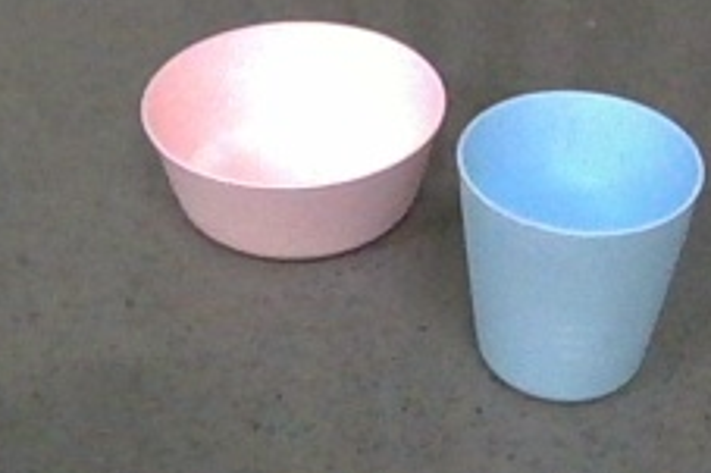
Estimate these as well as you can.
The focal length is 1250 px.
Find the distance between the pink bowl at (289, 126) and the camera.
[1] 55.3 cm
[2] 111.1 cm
[1] 55.3 cm

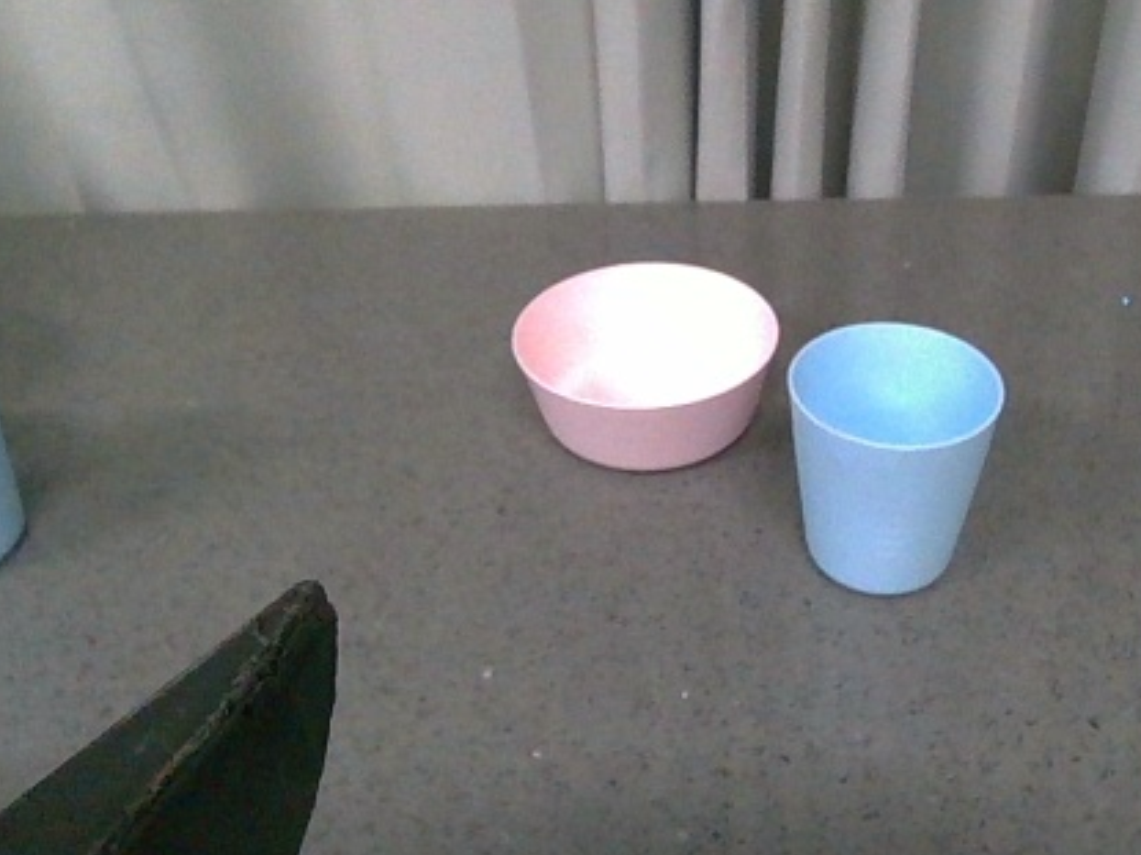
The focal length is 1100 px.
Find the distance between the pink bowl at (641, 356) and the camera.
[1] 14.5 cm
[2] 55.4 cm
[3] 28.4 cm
[2] 55.4 cm

